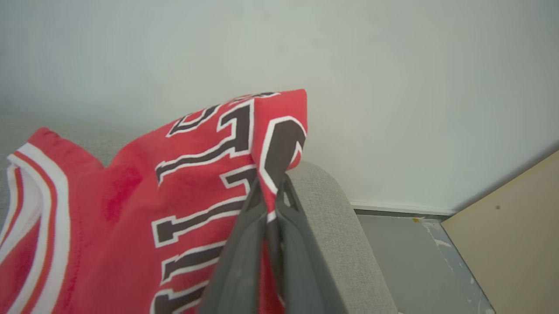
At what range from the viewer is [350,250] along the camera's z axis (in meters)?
0.238

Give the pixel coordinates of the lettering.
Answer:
[207, 156]

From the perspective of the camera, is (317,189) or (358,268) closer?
(358,268)

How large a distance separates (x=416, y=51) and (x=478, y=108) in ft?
0.739

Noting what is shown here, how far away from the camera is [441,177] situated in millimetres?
576

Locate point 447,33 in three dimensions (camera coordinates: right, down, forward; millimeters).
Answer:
(262, -218, 318)

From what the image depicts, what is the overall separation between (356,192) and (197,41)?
0.490 meters

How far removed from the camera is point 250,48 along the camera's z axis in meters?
0.299

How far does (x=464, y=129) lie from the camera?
1.517ft

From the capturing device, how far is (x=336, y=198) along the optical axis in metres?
0.299

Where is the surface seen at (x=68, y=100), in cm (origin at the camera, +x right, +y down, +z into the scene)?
(-32.4, -11.1, 31.0)

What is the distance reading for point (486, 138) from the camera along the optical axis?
1.609 ft

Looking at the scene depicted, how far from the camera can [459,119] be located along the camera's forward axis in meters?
0.440

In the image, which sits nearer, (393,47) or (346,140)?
(393,47)

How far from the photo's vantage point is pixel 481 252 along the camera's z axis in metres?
0.637

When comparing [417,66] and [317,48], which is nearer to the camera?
[317,48]

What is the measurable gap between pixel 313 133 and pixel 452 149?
14.26 inches

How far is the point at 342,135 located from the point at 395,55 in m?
0.159
